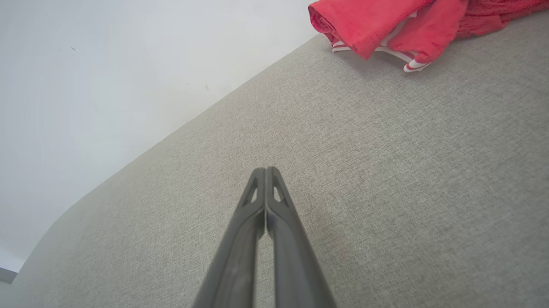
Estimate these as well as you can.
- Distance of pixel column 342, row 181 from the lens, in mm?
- Roughly 161 millimetres.
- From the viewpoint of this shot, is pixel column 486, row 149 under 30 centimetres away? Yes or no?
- Yes
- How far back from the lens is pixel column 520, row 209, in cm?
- That's 10.4 centimetres.
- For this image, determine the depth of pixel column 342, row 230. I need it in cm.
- The depth is 13.8 centimetres.
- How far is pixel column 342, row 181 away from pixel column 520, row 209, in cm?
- Close to 9.3 centimetres.
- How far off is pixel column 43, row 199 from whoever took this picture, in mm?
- Roughly 678 millimetres.
